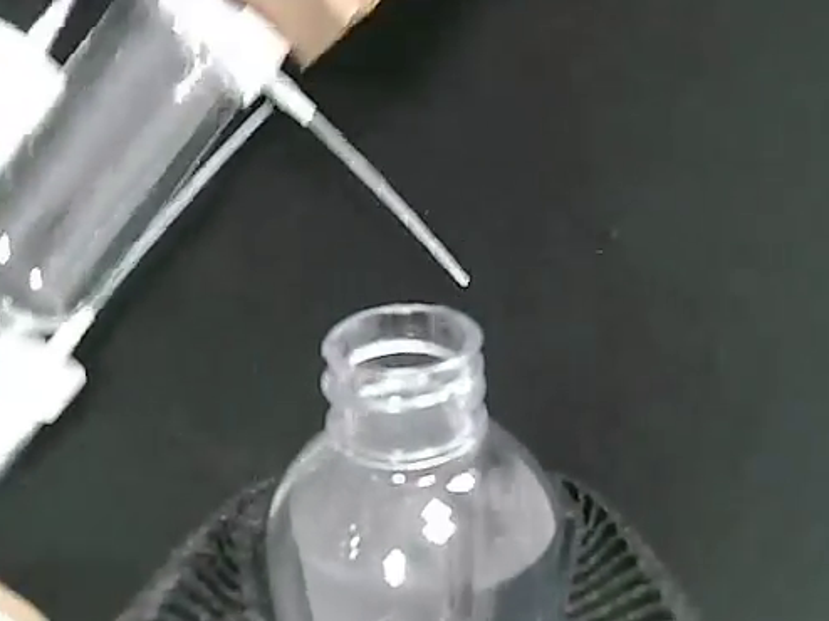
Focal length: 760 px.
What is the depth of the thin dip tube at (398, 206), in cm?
27.0
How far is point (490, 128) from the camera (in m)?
0.30
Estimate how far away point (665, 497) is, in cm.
35.6
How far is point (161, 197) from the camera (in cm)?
24.0
